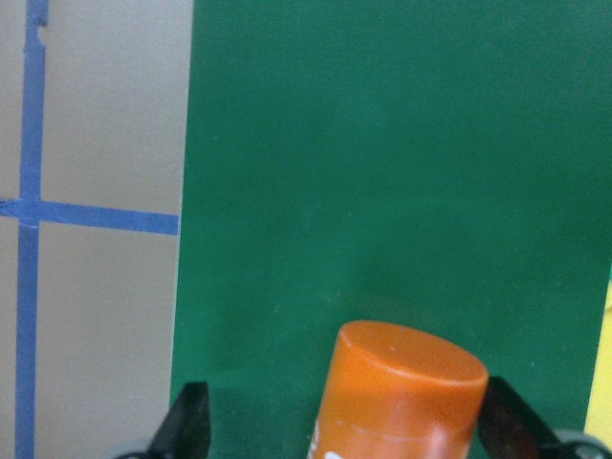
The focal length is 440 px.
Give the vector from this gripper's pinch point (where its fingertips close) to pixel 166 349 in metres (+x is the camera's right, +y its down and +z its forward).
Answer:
(-0.084, 0.004, 0.067)

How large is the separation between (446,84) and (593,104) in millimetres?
50

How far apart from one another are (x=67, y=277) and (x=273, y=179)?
0.453 feet

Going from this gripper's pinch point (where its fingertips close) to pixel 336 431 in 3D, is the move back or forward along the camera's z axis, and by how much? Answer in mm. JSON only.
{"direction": "back", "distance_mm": 26}

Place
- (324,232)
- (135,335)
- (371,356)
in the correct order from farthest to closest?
(135,335) → (324,232) → (371,356)

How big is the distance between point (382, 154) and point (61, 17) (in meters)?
0.171

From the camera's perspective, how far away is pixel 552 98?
14.8 cm

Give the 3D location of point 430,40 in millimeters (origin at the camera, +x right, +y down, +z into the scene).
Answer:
(40, -62, 146)

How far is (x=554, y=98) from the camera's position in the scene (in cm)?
14.8

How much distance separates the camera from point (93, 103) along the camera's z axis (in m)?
0.213

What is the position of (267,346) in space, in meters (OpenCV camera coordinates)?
(-0.014, 0.041, 0.156)

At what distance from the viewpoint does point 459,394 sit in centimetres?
12.5

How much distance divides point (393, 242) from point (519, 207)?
4.5 centimetres

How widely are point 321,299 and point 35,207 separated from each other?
15.7 centimetres

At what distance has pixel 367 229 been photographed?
0.152 m

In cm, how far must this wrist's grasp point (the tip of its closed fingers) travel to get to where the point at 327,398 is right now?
2.0

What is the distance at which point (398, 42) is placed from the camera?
146mm

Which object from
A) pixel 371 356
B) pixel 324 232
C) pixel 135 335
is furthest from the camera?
pixel 135 335

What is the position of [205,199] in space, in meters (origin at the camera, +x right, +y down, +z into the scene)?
(-0.034, -0.010, 0.149)

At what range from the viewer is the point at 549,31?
5.73 inches

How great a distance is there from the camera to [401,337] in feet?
0.483

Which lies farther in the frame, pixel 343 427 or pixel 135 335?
pixel 135 335

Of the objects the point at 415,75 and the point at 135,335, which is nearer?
the point at 415,75

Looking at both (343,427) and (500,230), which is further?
(500,230)

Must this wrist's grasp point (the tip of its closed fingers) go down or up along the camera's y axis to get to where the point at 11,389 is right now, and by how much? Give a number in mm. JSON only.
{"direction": "down", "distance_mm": 26}

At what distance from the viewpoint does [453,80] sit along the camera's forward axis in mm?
147
